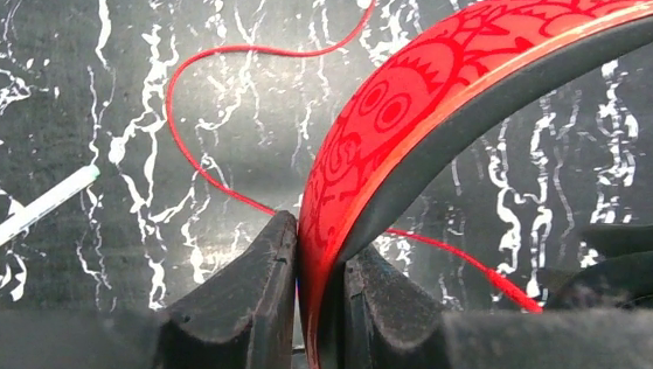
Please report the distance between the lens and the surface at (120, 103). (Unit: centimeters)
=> 40.6 cm.
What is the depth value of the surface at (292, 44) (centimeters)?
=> 44.2 cm.
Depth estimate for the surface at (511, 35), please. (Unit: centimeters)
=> 9.6 cm.
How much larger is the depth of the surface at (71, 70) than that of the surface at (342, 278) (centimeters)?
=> 28.6 cm.
